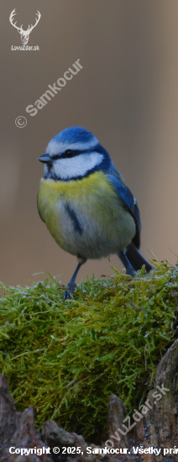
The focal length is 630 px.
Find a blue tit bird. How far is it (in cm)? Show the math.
Pixel: (88, 202)
Endpoints: (60, 133), (130, 275)
Apparent size = sqrt((130 - 60)^2 + (275 - 133)^2) = 158 px
Physical size ≈ 7.4 cm
Distance = focal length * physical size / apparent size = 630 * 7.4 / 158 = 29.5 cm
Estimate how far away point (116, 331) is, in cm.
22.9
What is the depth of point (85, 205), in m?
0.290
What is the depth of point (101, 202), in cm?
29.3
